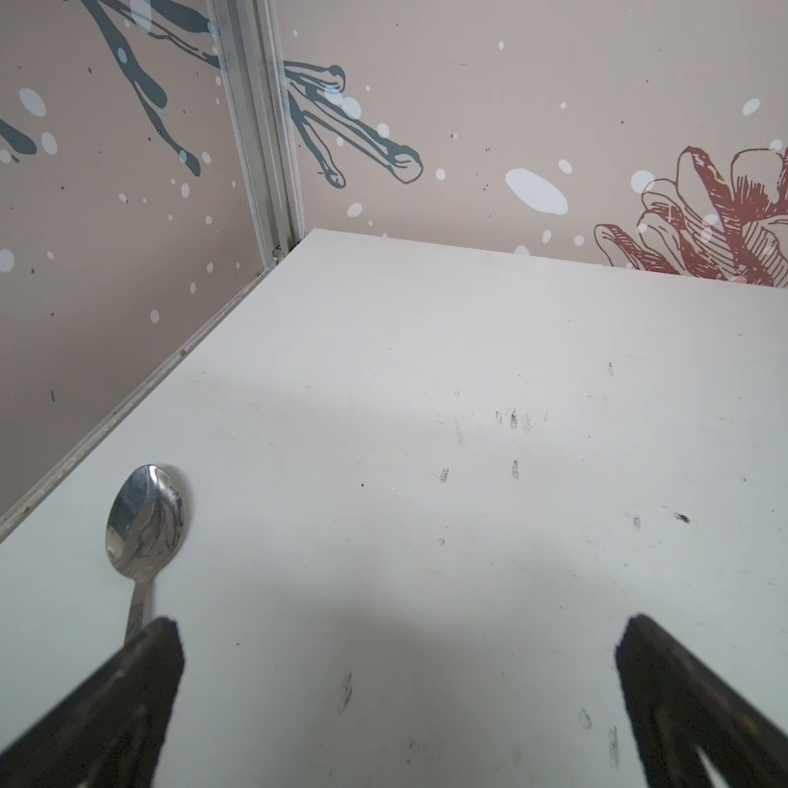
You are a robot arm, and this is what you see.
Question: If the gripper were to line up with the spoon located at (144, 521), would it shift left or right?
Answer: left

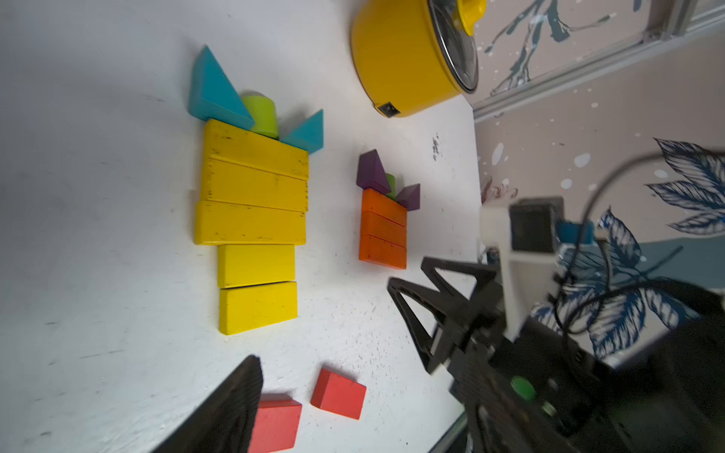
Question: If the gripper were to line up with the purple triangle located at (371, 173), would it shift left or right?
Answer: right

